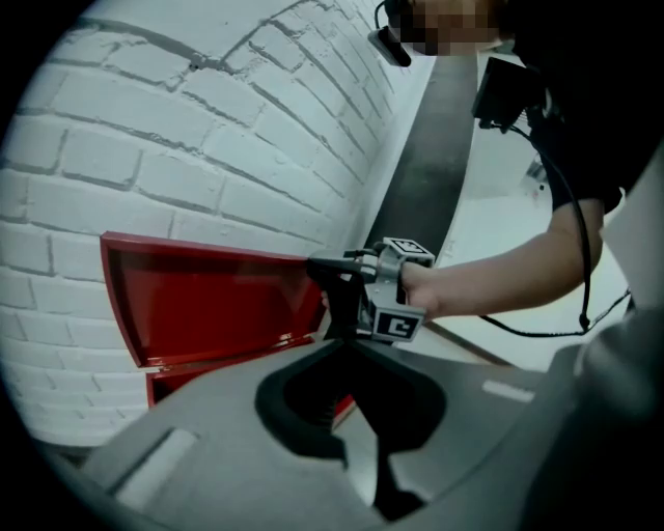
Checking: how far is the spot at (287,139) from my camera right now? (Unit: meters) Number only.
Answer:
0.209
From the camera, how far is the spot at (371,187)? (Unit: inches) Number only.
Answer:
15.7
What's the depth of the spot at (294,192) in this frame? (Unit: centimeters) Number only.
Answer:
26.0
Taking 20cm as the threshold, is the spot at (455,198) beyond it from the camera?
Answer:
Yes.
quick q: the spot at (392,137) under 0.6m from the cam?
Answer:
Yes.
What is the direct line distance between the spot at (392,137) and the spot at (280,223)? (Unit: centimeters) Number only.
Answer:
42.8
